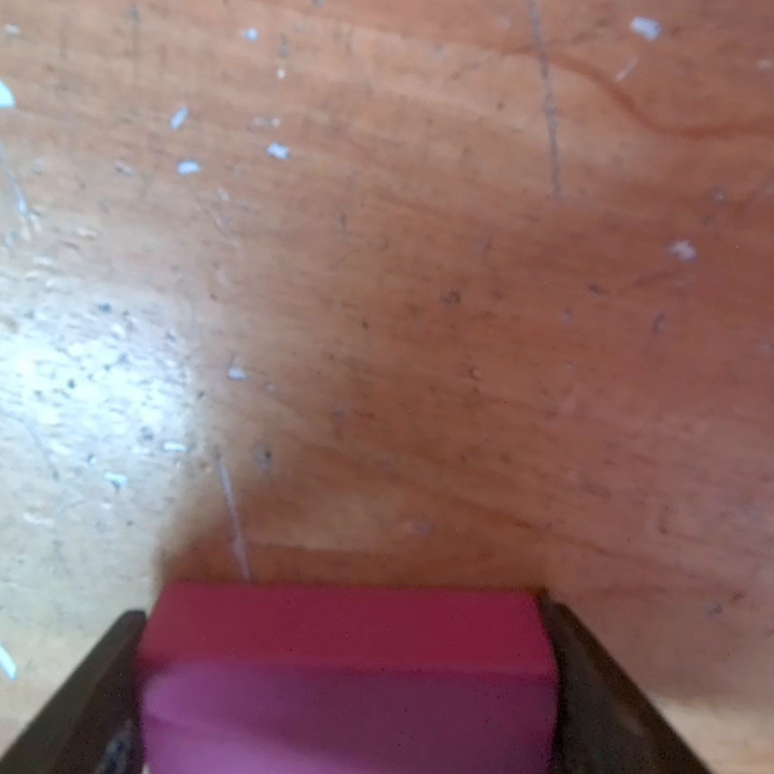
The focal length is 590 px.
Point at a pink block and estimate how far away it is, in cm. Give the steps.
Pixel: (330, 702)
Edges: (140, 698), (556, 709)
Size in the image = √((556 − 140)² + (709 − 698)²) = 416 px
Actual size ≈ 5.9 cm
Distance from the camera = focal length × actual size ÷ size in the image = 590 × 5.9 ÷ 416 = 8.4 cm
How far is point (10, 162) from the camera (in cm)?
8.1
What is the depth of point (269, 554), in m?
0.095
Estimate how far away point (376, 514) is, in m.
0.092
